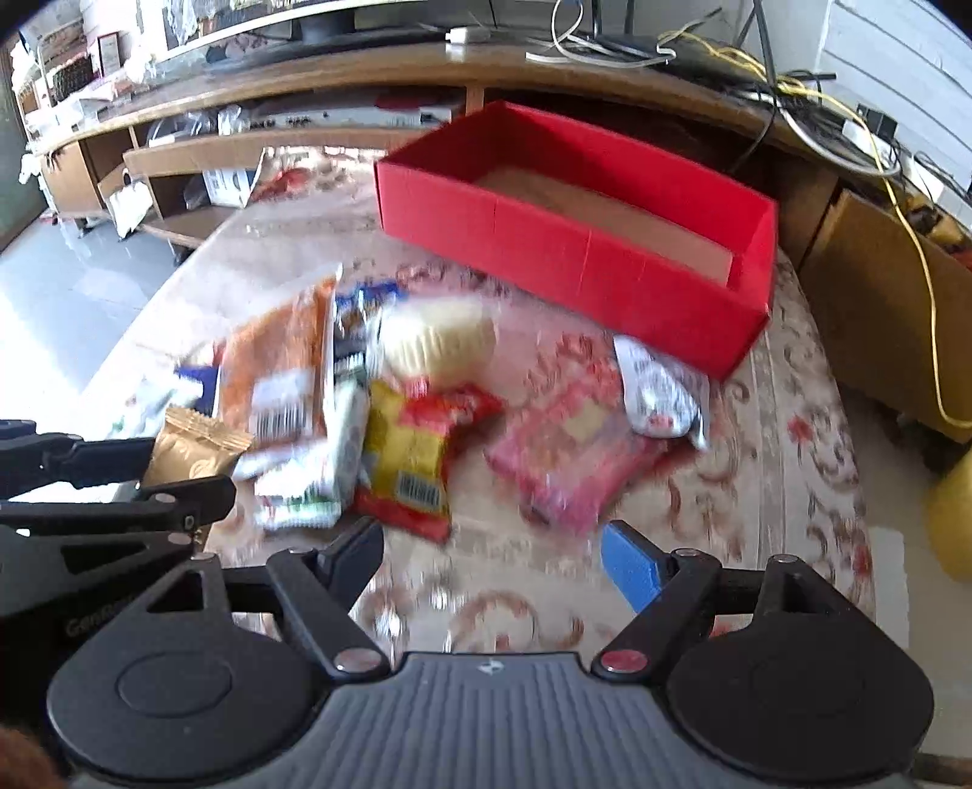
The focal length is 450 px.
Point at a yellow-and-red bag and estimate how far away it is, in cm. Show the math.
Location: (414, 450)
Endpoints: (388, 524), (437, 393)
Size in pixels = sqrt((437 - 388)^2 + (524 - 393)^2) = 140 px
Physical size: about 7.1 cm
Distance = focal length * physical size / size in pixels = 450 * 7.1 / 140 = 22.8 cm
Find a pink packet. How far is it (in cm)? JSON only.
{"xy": [571, 437], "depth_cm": 22.1}
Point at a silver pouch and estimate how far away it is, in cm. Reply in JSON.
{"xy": [660, 389], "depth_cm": 24.4}
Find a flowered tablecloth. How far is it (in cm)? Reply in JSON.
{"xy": [790, 413], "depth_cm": 26.3}
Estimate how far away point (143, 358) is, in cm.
27.2
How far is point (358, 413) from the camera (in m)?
0.213
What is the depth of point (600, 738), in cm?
4.2
